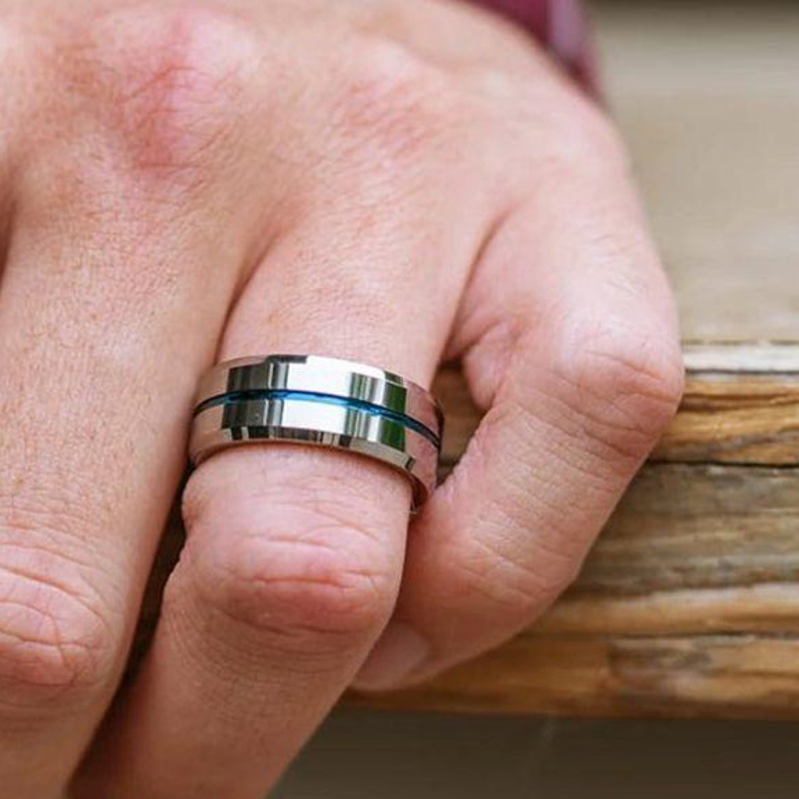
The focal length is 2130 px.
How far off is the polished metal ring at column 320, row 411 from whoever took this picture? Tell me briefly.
Its depth is about 195 mm.
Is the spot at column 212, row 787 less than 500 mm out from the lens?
yes
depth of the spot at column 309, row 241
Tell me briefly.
The camera is 210 mm from the spot at column 309, row 241.
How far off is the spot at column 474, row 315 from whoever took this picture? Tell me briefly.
The camera is 212 mm from the spot at column 474, row 315.
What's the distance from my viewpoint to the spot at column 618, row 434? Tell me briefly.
200 mm, roughly.
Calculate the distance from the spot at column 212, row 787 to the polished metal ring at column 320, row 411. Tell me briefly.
Around 41 mm, point to point.
